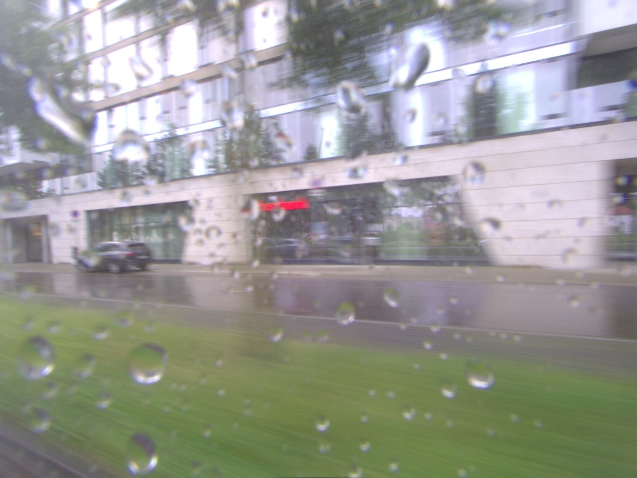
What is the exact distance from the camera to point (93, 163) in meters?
30.5

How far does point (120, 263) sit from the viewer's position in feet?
60.7

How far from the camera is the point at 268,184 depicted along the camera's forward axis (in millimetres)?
19566

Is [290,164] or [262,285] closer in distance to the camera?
[262,285]

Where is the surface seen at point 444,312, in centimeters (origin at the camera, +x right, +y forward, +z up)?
(247, 766, -139)

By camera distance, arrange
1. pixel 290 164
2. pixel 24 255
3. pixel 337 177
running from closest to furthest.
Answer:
pixel 337 177 < pixel 290 164 < pixel 24 255

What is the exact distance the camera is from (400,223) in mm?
16928

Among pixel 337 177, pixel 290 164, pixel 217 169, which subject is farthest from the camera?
pixel 217 169

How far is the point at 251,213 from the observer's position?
381cm

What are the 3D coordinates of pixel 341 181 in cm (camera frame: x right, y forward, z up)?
(104, 1767, 250)

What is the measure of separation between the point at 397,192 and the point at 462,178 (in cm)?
281

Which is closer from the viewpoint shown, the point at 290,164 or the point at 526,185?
the point at 526,185

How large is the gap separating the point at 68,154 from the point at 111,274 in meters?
8.57

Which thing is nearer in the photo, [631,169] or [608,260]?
[608,260]

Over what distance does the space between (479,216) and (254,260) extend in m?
13.1

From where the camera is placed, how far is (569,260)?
13.6m

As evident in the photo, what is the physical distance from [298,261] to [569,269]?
1109cm

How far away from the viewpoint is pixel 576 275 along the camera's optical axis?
37.9 ft

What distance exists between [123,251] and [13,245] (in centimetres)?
2242

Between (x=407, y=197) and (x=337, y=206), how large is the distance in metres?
3.22

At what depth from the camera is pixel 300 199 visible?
61.2ft

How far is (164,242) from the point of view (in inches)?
949

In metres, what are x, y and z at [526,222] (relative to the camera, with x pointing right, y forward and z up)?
(7.55, 14.21, 0.56)
